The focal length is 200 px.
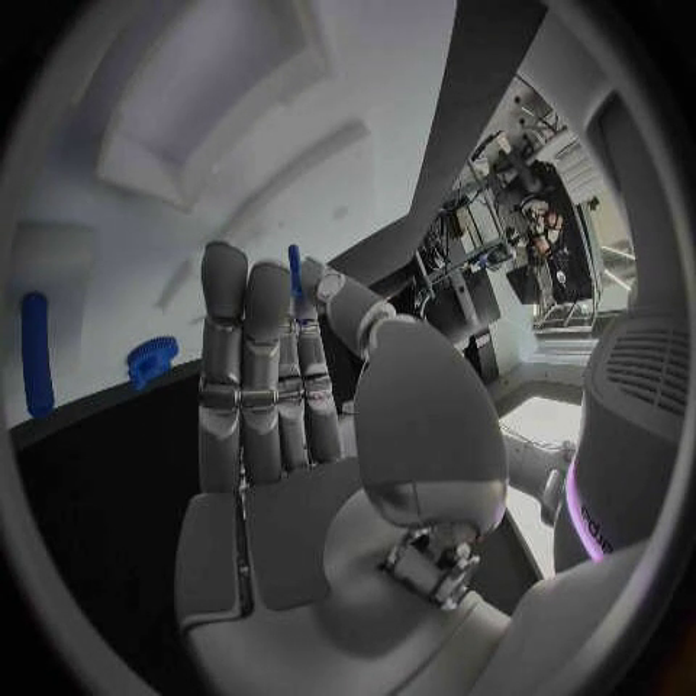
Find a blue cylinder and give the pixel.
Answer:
(35, 371)

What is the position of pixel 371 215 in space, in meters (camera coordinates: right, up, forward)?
(0.031, 0.112, 0.188)

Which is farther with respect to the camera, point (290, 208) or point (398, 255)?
point (398, 255)

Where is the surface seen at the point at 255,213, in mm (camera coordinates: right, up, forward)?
(-53, 66, 103)

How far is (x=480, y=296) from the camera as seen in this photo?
3.664 ft

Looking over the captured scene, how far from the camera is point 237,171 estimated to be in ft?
0.23

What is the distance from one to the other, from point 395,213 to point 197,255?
0.20m

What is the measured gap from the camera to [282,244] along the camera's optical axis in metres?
0.15

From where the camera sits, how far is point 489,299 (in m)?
1.10

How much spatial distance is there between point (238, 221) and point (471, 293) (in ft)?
4.68

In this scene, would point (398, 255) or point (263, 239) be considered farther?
point (398, 255)

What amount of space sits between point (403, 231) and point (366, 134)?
23.3cm

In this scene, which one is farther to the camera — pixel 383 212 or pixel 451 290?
pixel 451 290

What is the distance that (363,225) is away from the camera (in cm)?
20.1

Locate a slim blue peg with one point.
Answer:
(295, 271)

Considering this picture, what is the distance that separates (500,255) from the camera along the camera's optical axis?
1065 mm

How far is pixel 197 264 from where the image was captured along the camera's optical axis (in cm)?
10.8

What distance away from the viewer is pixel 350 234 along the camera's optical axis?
0.20 meters

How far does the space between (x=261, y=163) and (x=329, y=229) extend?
0.10m
